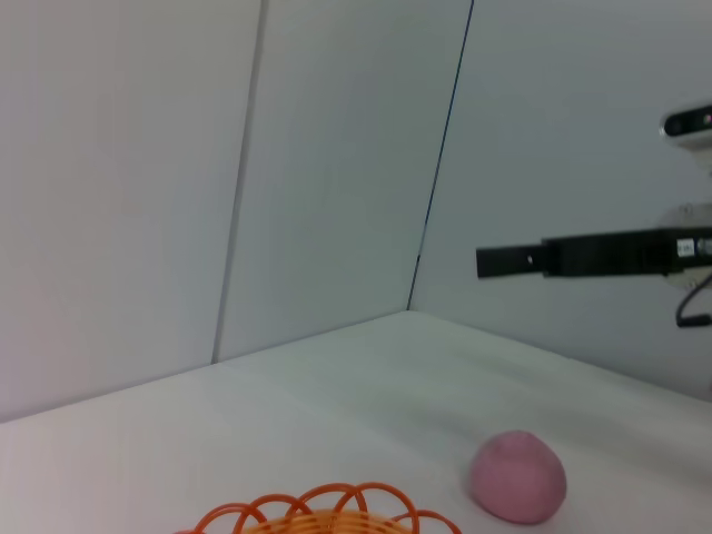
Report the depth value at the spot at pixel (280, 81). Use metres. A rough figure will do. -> 0.60 m.
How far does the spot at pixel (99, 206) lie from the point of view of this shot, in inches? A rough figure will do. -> 19 in or so.
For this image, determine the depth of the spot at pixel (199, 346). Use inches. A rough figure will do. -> Its depth is about 24 in.
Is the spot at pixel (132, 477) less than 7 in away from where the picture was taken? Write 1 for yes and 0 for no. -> 0
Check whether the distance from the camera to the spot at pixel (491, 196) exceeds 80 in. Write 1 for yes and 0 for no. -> 0
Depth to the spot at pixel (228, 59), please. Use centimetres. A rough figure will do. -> The spot at pixel (228, 59) sits about 54 cm away.
